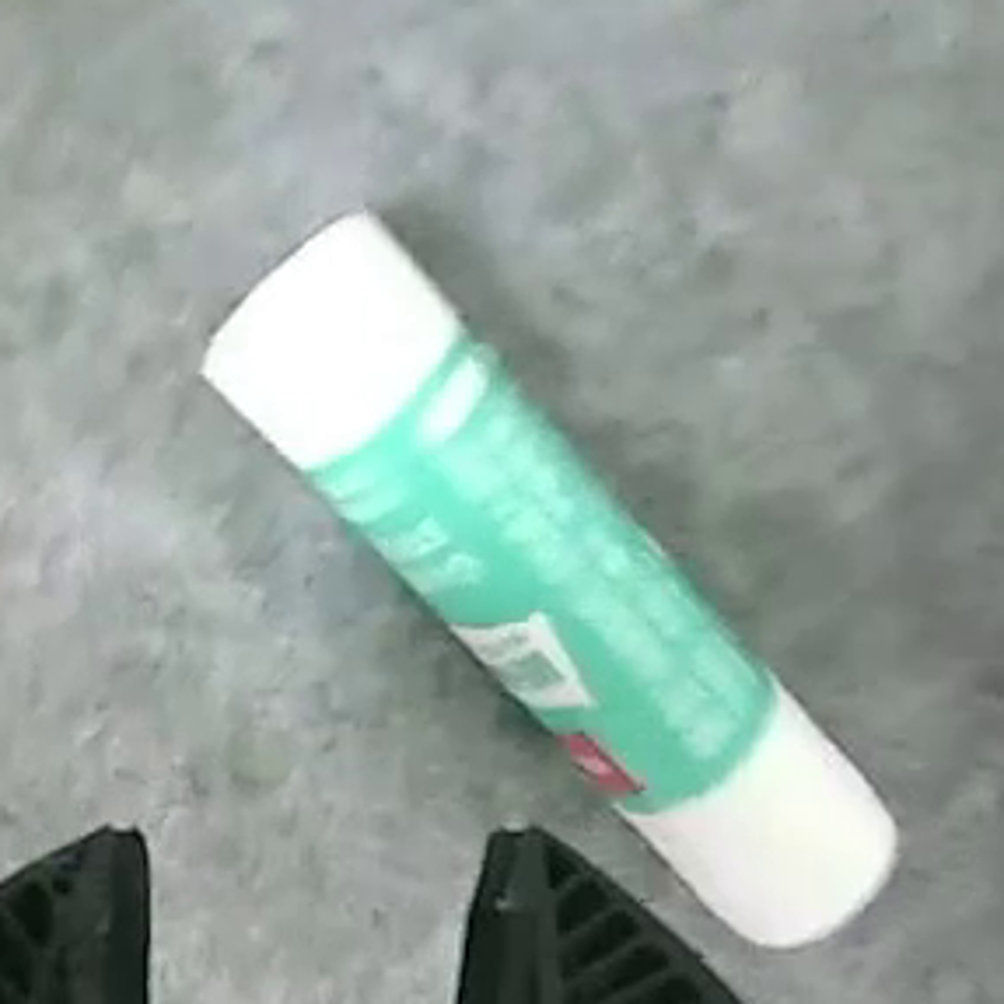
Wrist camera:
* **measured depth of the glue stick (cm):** 14.5
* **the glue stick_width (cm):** 2.0
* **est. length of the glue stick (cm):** 8.6
